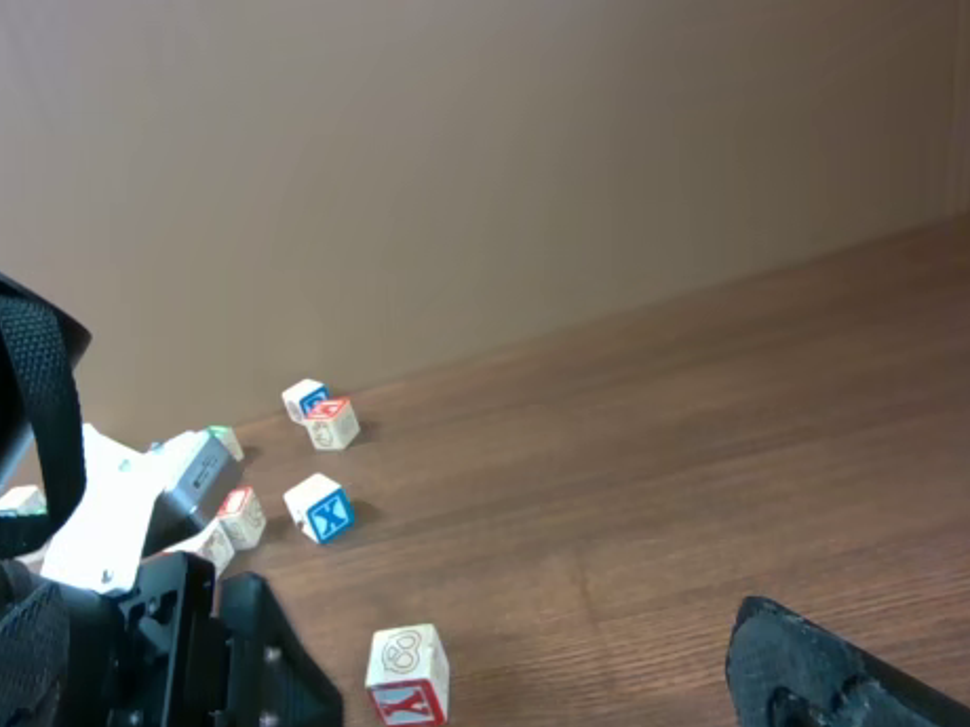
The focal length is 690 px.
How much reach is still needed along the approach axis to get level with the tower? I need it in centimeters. 13.4 centimetres.
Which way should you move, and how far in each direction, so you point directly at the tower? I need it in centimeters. Right by 0.4 centimetres, down by 16.0 centimetres.
